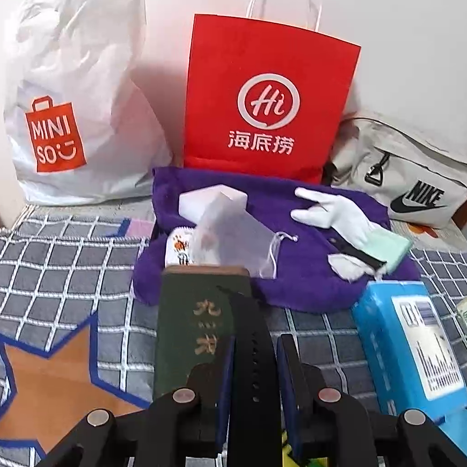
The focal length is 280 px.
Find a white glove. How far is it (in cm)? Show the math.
Position in the image: (336, 212)
Endpoints: (328, 228), (342, 195)
Size in the image = √((342 − 328)² + (228 − 195)²) = 36 px
Real size ≈ 5.1 cm
Depth = focal length × real size / size in the image = 280 × 5.1 / 36 = 39.7 cm
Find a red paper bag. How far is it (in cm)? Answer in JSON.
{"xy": [267, 86], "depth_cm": 31.9}
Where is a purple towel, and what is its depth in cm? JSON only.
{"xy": [305, 284], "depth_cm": 29.1}
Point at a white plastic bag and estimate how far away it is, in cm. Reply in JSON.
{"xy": [85, 133], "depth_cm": 25.5}
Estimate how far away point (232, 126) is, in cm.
36.2
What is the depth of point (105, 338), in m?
0.244
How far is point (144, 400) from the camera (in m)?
0.214
